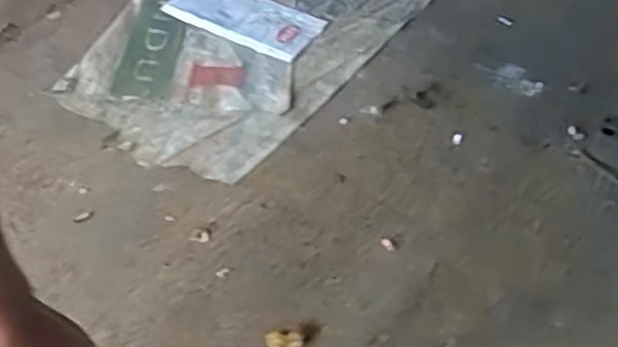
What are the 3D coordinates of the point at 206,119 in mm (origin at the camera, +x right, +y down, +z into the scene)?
(-205, -107, 1410)

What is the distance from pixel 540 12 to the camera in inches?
68.51

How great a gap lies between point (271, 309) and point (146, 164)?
1.306ft

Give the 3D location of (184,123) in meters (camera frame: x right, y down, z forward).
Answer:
(-0.248, -0.100, 1.402)

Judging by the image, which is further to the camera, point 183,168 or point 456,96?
point 456,96

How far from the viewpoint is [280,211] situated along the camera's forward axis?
4.150 ft

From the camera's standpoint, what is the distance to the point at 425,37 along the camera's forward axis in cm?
162.0

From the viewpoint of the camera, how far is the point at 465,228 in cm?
123.8

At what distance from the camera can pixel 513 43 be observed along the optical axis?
1635mm

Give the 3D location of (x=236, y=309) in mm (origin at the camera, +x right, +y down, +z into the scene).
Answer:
(-115, 215, 1117)

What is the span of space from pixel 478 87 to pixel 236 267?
27.09 inches

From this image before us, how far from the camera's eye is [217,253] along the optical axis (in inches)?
46.80

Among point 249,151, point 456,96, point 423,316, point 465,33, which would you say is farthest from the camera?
point 465,33

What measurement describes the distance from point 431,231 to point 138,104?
0.644m

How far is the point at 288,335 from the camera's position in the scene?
42.18 inches

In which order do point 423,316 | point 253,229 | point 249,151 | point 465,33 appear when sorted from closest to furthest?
point 423,316 < point 253,229 < point 249,151 < point 465,33

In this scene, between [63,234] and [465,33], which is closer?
[63,234]

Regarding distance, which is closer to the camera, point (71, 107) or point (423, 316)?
point (423, 316)

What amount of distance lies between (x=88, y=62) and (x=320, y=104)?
0.512 m

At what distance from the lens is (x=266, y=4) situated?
1.683 m

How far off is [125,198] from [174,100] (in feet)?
0.877

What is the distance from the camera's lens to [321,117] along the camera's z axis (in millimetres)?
1437

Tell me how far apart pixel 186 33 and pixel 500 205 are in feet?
2.647
